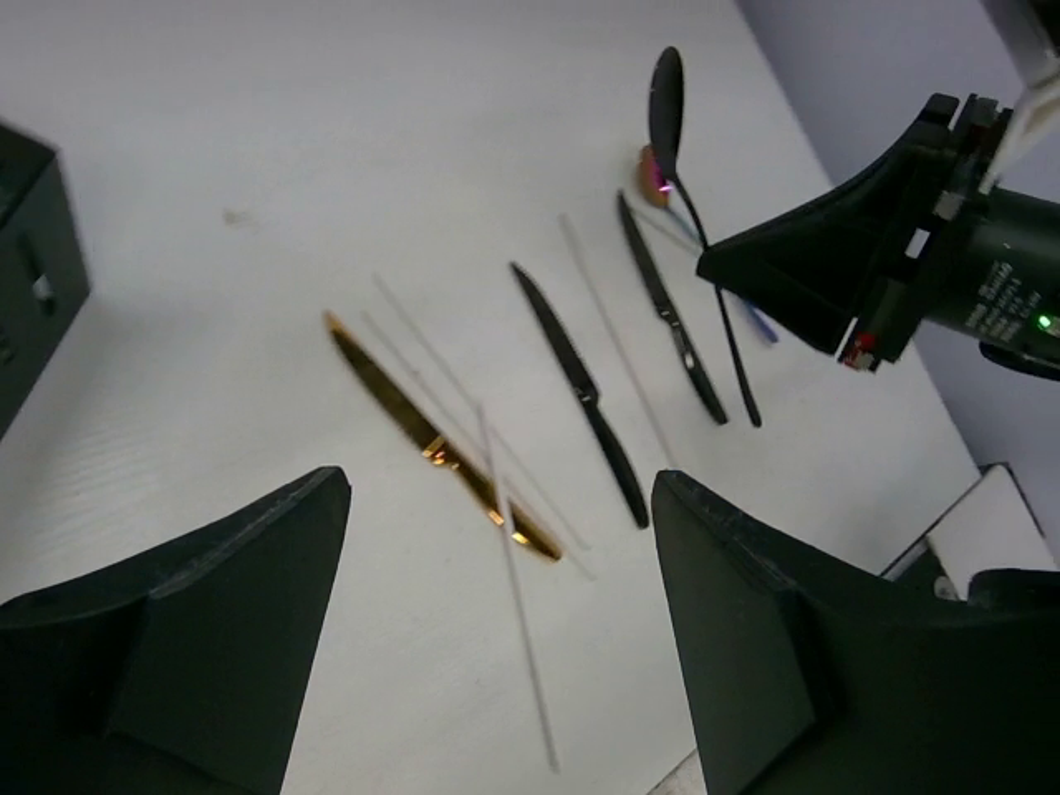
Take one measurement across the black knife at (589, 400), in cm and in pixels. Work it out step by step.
Actual size ≈ 19.7 cm
Edge pixels: (529, 277), (648, 519)
Size in pixels = √((648 - 529)² + (519 - 277)²) = 270 px
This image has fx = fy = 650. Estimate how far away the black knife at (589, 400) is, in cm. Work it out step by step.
Distance from the camera = focal length · actual size / size in pixels = 650 · 19.7 / 270 = 47.4 cm
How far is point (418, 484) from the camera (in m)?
0.399
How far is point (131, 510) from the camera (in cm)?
32.6
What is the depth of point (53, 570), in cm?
30.5
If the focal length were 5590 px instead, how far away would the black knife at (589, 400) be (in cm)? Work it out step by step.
Distance from the camera = focal length · actual size / size in pixels = 5590 · 19.7 / 270 = 407.9 cm
